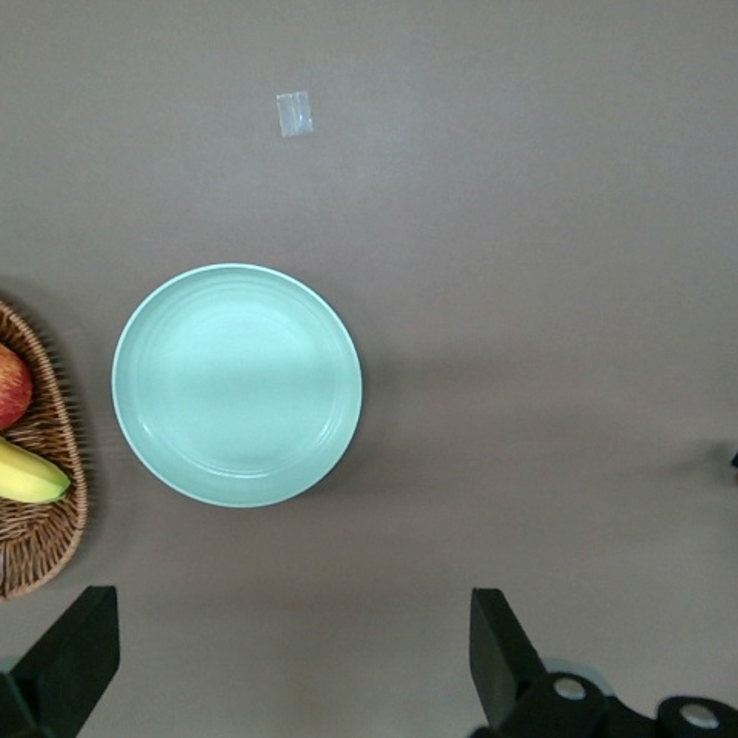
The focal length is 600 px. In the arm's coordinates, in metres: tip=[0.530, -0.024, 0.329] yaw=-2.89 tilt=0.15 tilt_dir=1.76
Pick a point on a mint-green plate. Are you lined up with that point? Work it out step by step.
Mint-green plate: pixel (239, 385)
Where the gripper would land: (324, 355)
Gap right in the image ≈ -0.070 m
Gap up in the image ≈ -0.024 m
Image right, in the arm's axes = (cos(yaw), sin(yaw)) = (cos(-2.89), sin(-2.89)) = (-0.969, -0.249)
Image up, in the arm's axes = (-sin(yaw), cos(yaw)) = (0.249, -0.969)
Move = gap right × image right + gap up × image up = -0.070 × (-0.969, -0.249) + (-0.024) × (0.249, -0.969) = (0.062, 0.041) m
Goal = tip + move = (0.530, -0.024) + (0.062, 0.041) = (0.592, 0.017) m
Length of the move = √(0.062² + 0.041²) = 0.074 m
Lined up (within 0.02 m)? 0.074 ≥ 0.02, so no
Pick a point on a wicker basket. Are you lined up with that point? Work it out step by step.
Wicker basket: pixel (23, 546)
Where the gripper would land: (324, 355)
Gap right in the image ≈ -0.266 m
Gap up in the image ≈ -0.162 m
Image right, in the arm's axes = (cos(yaw), sin(yaw)) = (cos(-2.89), sin(-2.89)) = (-0.969, -0.249)
Image up, in the arm's axes = (-sin(yaw), cos(yaw)) = (0.249, -0.969)
Move = gap right × image right + gap up × image up = -0.266 × (-0.969, -0.249) + (-0.162) × (0.249, -0.969) = (0.217, 0.223) m
Goal = tip + move = (0.530, -0.024) + (0.217, 0.223) = (0.747, 0.199) m
Length of the move = √(0.217² + 0.223²) = 0.311 m
Lined up (within 0.02 m)? 0.311 ≥ 0.02, so no
